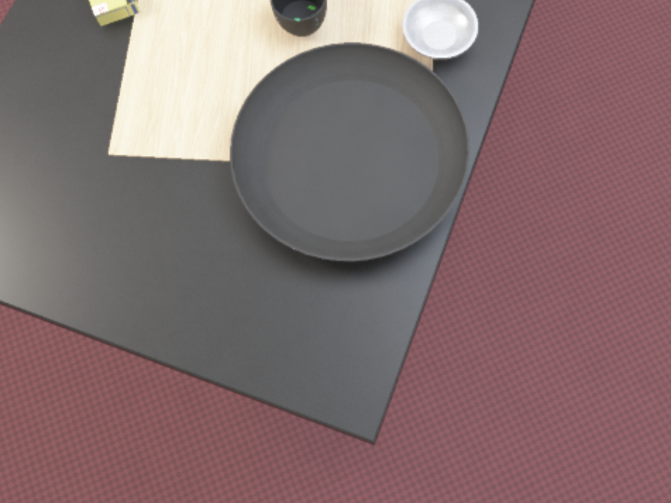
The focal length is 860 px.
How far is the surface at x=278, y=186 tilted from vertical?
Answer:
90°
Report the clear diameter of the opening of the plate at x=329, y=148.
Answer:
25.5 cm
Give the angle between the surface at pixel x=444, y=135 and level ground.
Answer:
35°
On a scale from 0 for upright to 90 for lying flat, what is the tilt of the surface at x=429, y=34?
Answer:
87°
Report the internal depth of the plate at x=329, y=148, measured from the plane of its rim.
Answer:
3.0 cm
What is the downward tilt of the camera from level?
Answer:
72°
